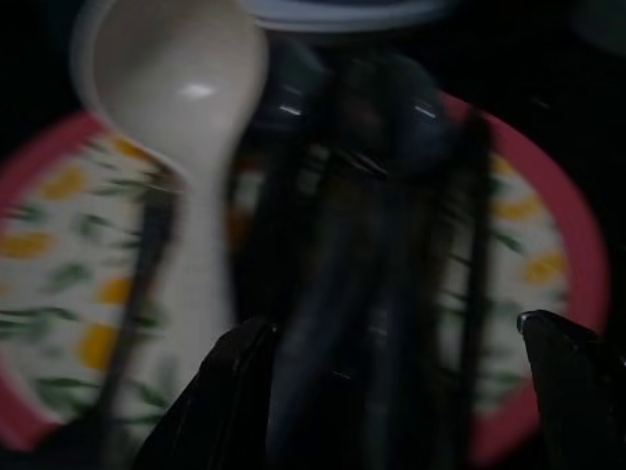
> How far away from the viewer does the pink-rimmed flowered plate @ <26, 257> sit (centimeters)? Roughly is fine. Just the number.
21
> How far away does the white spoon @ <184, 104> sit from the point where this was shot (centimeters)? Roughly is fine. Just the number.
23
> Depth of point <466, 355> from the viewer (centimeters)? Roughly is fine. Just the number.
17
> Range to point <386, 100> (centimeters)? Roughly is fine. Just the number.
24
